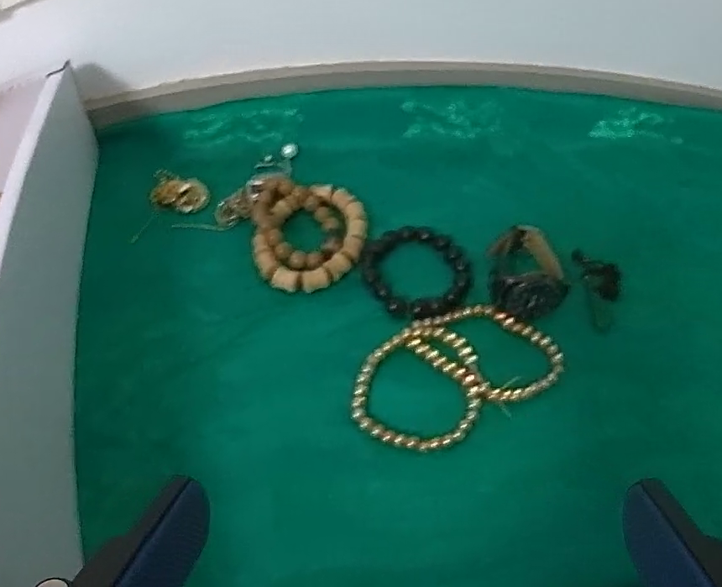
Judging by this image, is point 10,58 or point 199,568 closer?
point 199,568

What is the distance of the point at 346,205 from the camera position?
371 mm

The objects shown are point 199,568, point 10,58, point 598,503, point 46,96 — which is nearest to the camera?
point 199,568

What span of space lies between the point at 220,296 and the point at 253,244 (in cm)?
4.7

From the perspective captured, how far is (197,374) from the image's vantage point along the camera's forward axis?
0.298 metres

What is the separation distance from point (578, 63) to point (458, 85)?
0.131 meters

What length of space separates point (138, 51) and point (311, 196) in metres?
0.209

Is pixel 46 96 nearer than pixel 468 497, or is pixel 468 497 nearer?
pixel 468 497

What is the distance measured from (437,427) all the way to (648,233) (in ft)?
0.822

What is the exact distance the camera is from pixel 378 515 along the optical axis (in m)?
0.250

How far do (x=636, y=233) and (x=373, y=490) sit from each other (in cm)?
29.1

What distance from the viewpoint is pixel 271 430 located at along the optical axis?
0.913 ft

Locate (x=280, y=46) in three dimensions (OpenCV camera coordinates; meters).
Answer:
(-0.072, -0.212, 0.407)

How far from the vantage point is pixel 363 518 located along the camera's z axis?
0.819ft

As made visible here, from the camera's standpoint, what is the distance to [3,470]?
7.18 inches

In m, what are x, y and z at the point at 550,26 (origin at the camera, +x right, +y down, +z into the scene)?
(0.168, -0.253, 0.414)

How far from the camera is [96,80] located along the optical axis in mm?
392

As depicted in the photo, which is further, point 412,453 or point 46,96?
point 46,96

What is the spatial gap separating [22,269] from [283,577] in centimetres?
21.8

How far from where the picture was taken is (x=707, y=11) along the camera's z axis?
391 millimetres

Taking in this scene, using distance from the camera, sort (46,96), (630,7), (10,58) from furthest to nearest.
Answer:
(630,7) → (10,58) → (46,96)

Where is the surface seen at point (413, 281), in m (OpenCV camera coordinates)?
(0.034, -0.008, 0.341)

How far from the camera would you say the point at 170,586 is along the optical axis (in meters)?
0.084
